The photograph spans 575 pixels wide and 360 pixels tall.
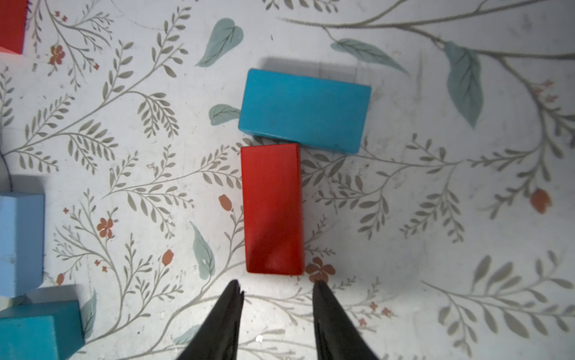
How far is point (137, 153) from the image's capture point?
128 mm

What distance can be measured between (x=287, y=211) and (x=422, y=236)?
0.071 metres

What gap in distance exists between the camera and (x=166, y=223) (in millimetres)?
126

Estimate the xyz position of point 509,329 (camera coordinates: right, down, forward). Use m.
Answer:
(0.112, 0.069, 0.097)

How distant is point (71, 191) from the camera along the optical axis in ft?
0.449

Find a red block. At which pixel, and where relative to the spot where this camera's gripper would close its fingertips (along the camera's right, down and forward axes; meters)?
(272,208), offset (-0.003, -0.036, 0.001)

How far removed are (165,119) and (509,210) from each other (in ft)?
0.621

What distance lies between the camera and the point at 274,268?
95 millimetres

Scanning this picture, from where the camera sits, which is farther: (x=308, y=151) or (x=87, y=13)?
(x=87, y=13)

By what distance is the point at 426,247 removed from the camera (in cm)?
10.3

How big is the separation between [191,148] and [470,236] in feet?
0.512

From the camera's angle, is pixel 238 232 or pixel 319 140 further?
pixel 238 232

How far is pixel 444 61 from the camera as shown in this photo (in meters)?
0.100

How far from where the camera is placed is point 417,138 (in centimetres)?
10.2

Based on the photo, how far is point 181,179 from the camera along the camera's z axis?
12.4 cm

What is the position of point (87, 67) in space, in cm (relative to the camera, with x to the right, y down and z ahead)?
(-12.7, -6.7, 13.3)

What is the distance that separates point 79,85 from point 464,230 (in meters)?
0.242

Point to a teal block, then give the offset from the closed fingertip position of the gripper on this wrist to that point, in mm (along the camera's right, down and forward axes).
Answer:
(304, 110), offset (12, -80, 0)
